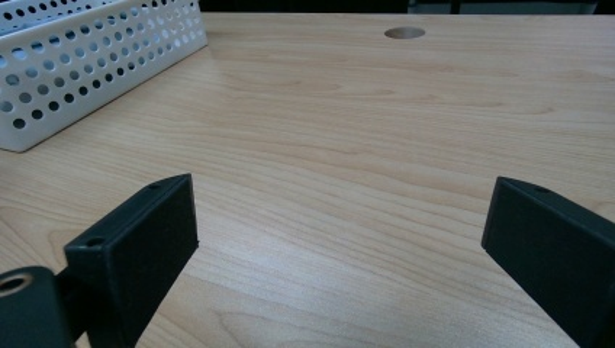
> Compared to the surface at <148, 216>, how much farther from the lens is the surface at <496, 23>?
0.314 m.
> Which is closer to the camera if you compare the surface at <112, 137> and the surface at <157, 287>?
The surface at <157, 287>.
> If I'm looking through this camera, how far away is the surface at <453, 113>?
0.242 m.
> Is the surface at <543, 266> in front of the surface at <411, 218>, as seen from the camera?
Yes.
